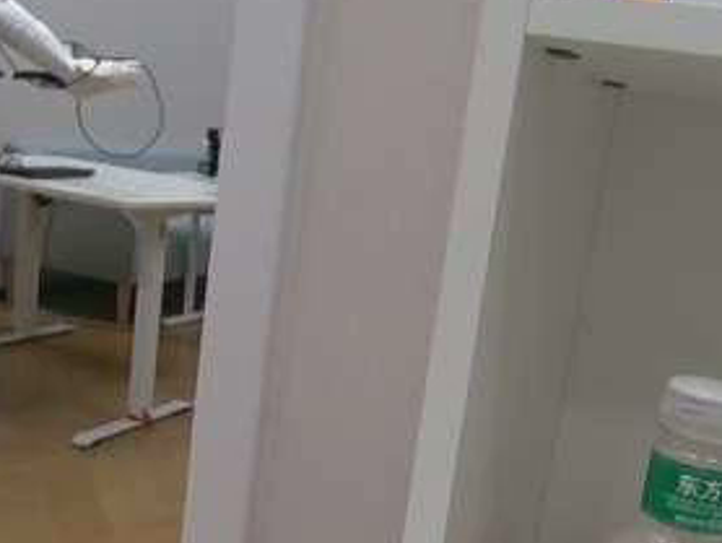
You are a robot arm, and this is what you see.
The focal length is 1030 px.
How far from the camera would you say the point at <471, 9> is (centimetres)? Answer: 65.4 cm
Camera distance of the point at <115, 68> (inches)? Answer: 114.3 in
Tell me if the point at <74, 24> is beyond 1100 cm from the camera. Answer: no
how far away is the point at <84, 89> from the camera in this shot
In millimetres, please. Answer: 2838 mm
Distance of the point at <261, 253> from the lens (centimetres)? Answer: 71.2 cm
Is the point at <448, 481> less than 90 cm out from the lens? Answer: yes
